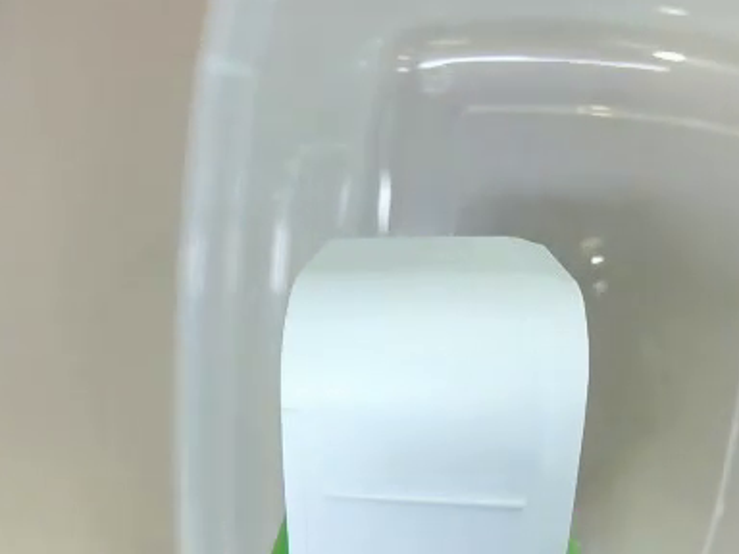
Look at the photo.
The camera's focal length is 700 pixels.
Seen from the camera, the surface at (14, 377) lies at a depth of 0.32 m.
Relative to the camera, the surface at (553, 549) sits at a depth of 0.10 m.
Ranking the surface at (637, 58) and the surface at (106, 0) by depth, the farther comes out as the surface at (106, 0).
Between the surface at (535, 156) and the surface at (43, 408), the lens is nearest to the surface at (535, 156).
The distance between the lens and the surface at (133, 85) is 0.29 m.
